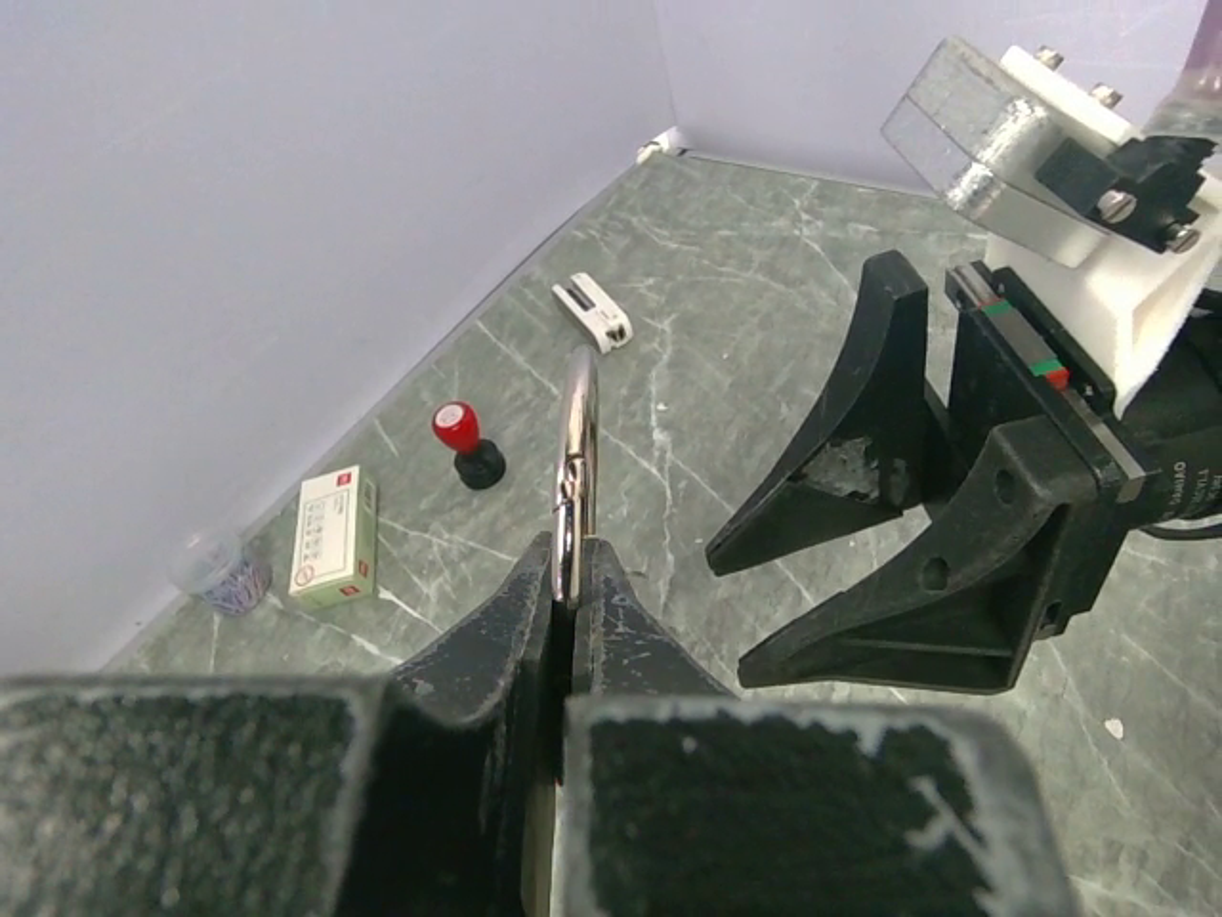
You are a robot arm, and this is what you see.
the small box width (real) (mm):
61
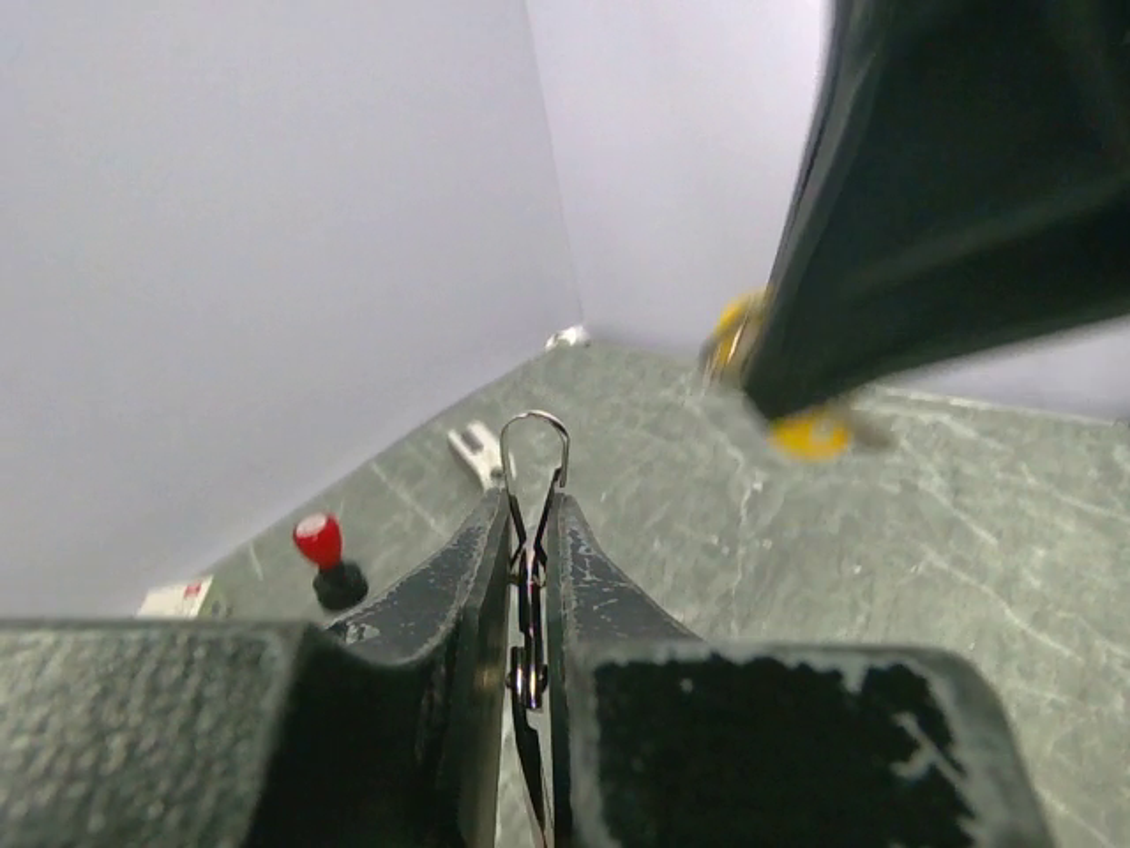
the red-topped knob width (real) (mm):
33
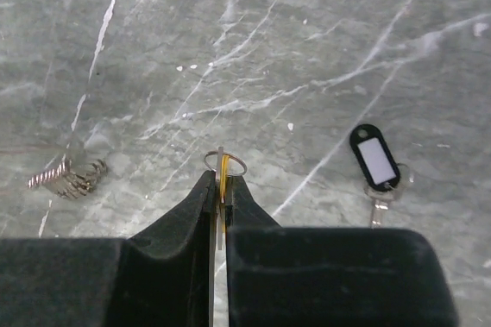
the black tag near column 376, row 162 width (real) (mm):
22
